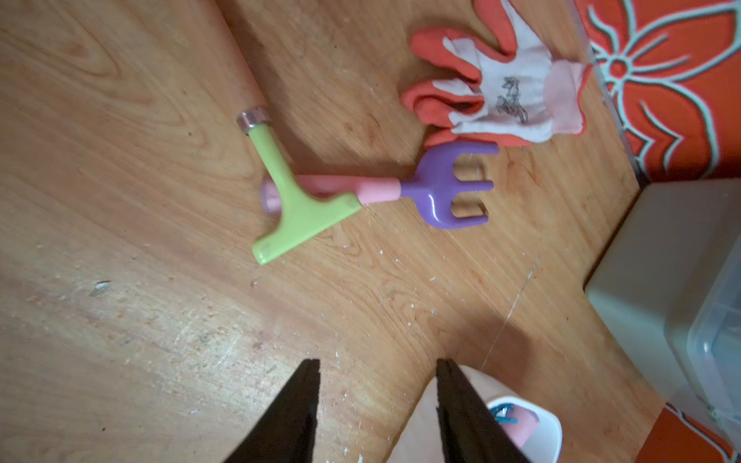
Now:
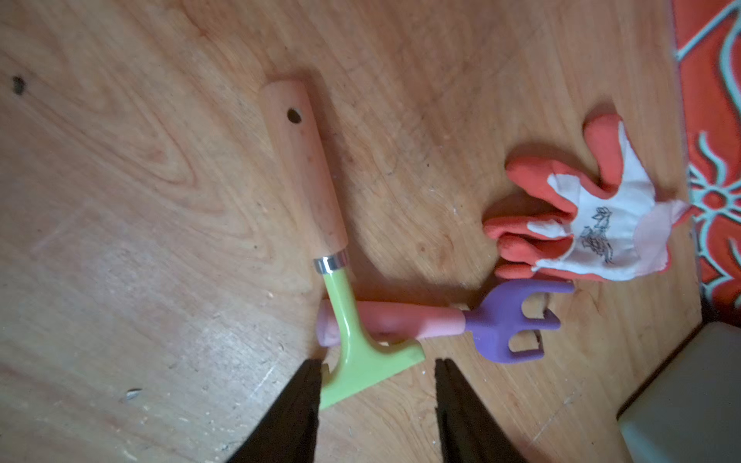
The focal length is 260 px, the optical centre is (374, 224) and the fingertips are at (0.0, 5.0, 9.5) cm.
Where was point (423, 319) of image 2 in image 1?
[358, 182]
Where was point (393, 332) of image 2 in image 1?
[330, 192]
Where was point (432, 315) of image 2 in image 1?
[367, 179]
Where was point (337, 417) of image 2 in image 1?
[306, 301]
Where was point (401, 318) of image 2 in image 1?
[337, 181]
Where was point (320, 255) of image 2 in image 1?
[239, 111]
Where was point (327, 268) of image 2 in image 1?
[248, 123]
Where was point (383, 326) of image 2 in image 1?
[321, 188]
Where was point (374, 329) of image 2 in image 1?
[312, 190]
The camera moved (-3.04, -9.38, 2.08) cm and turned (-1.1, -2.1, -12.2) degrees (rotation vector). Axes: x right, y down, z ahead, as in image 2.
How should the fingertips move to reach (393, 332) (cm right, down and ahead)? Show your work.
Same point in image 1: (330, 192)
Lens distortion: small
Without the rotation = (330, 192) rotated by (1.1, 2.1, 12.2) degrees = (348, 180)
Parallax in y = 180 − 332 = -152 px
Pixels from centre = 180 − 224 = -44 px
Depth = (focal length × move down − pixels from centre × move ahead) ÷ parallax = (260 × (-9.38) − (-44) × 2.08) ÷ (-152) = (-2438.8 − (-91.52)) ÷ (-152) = -2347.28 ÷ (-152) = 15.4 cm
Right of the camera ≈ 1.1 cm
Down from the camera ≈ 6.1 cm
From the fingertips = (right, down, depth) − fingertips = (1.1, 6.1, 15.4) − (0.0, 5.0, 9.5) = (1.1, 1.1, 5.9) cm
Is that point where the fingertips would close? no
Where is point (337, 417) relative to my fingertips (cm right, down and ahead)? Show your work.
Same point in image 1: (306, 301)
Lens distortion: small
Without the rotation = (306, 301) rotated by (1.1, 2.1, 12.2) degrees = (302, 280)
Parallax in y = 280 − 417 = -137 px
Pixels from centre = 280 − 224 = 56 px
Depth = (focal length × move down − pixels from centre × move ahead) ÷ parallax = (260 × (-9.38) − 56 × 2.08) ÷ (-137) = (-2438.8 − 116.48) ÷ (-137) = -2555.28 ÷ (-137) = 18.7 cm
Right of the camera ≈ -2.7 cm
Down from the camera ≈ 13.1 cm
From the fingertips = (right, down, depth) − fingertips = (-2.7, 13.1, 18.7) − (0.0, 5.0, 9.5) = (-2.7, 8.1, 9.2) cm
Is that point where the fingertips would close? no
